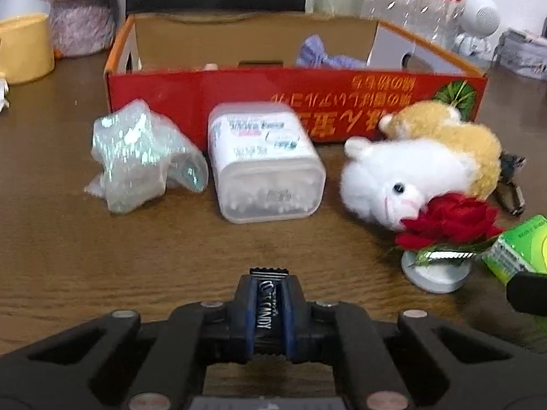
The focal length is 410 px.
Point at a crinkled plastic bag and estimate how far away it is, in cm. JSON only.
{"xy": [143, 154], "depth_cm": 22.5}
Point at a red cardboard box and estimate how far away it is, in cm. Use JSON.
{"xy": [158, 56], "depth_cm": 46.7}
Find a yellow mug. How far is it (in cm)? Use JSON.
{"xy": [17, 51], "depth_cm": 41.9}
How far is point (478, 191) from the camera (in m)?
0.243
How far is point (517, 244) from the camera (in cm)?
16.4
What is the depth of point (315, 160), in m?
0.241
